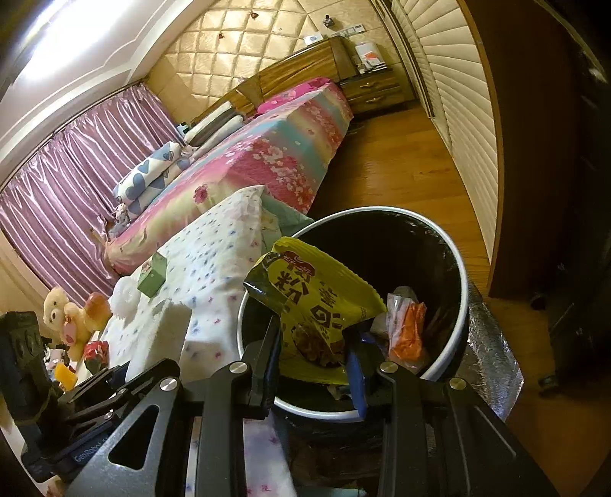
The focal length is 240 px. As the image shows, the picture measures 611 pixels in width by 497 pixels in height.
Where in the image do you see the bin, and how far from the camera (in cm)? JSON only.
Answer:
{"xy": [464, 283], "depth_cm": 13.4}

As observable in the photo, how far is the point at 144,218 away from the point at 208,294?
4.184 ft

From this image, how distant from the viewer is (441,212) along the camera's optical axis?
819mm

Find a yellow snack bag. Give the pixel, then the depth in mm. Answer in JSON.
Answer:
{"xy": [317, 302], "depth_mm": 112}

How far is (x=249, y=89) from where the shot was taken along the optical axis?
2.216 meters

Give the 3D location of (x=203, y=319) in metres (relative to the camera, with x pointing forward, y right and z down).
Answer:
(0.215, -0.107, 0.056)

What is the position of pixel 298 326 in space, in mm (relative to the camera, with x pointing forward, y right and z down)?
(114, -6, 31)

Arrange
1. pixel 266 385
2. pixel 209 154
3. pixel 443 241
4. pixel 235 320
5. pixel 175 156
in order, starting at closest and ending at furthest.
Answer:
pixel 266 385, pixel 443 241, pixel 235 320, pixel 209 154, pixel 175 156

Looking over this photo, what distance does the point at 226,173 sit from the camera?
2.227 feet

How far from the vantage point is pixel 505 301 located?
1.537ft

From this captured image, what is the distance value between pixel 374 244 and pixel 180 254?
31.9cm

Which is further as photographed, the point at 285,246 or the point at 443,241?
the point at 443,241

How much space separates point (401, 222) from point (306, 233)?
102mm

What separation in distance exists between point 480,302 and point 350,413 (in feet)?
1.165

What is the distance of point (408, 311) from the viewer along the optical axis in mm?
242

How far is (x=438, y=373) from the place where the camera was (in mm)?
113

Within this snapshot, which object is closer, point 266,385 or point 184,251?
point 266,385

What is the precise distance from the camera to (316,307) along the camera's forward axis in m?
0.111

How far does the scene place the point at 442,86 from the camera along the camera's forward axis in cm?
64.7

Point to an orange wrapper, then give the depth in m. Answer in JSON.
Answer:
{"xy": [409, 331], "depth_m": 0.224}

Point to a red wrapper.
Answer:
(96, 350)
